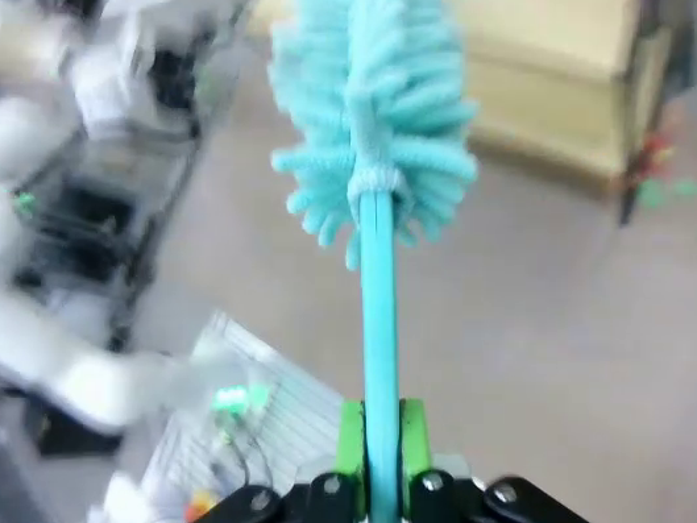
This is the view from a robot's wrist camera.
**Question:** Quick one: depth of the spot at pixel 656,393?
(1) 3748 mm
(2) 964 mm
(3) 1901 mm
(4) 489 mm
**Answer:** 4

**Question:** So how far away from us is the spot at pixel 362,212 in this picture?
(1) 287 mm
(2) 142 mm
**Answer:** 2

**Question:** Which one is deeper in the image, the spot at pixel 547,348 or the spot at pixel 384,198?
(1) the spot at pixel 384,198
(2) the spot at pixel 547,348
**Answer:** 2

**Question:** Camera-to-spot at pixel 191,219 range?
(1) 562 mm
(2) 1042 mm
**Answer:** 2

